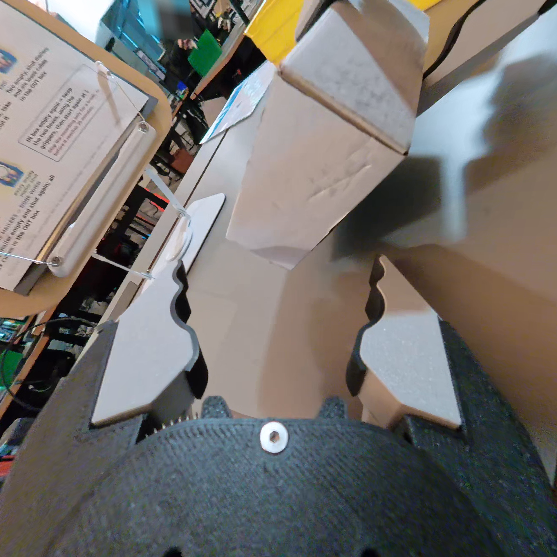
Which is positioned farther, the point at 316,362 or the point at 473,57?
the point at 316,362

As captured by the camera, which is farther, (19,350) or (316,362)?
(19,350)

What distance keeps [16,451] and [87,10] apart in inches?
315.77

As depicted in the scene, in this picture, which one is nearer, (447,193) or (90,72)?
(447,193)

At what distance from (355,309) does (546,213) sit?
0.103 metres

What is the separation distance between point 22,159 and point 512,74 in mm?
446

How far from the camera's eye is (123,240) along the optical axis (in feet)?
7.169

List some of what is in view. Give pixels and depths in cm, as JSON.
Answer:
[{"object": "mailer box", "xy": [325, 144], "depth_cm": 8.7}]

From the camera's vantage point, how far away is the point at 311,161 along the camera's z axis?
0.093 metres

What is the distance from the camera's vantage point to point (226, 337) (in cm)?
23.3

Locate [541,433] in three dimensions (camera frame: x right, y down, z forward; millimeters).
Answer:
(97, 57, 86)

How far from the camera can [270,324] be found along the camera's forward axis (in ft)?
0.662

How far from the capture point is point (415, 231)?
15.1 centimetres

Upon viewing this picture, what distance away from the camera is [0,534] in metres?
0.041

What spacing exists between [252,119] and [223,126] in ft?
0.559

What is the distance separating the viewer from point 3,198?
0.248m

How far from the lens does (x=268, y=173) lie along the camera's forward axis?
3.99 inches

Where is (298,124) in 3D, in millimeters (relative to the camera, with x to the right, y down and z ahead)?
(7, -55, 84)
